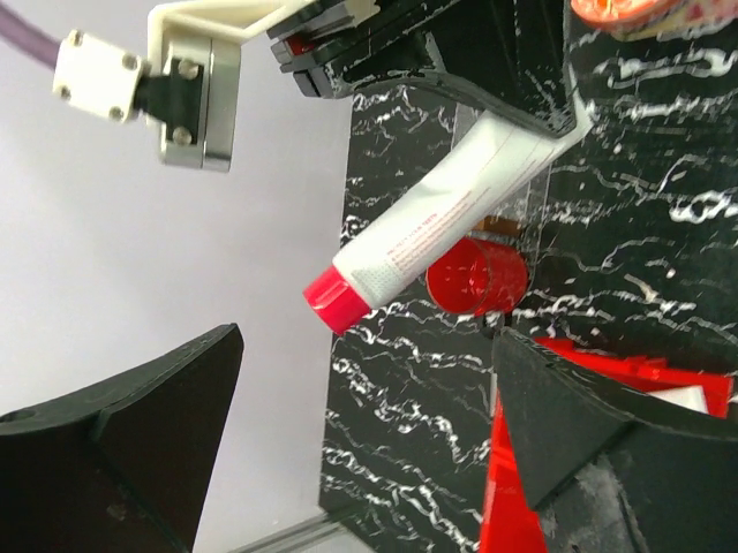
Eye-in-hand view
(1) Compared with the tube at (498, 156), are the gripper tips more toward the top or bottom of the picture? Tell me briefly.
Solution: The gripper tips are nearer the bottom of the picture than the tube at (498, 156).
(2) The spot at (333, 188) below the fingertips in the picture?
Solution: No.
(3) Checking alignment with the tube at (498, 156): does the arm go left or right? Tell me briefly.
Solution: From the hand's current position, the tube at (498, 156) is to the right.
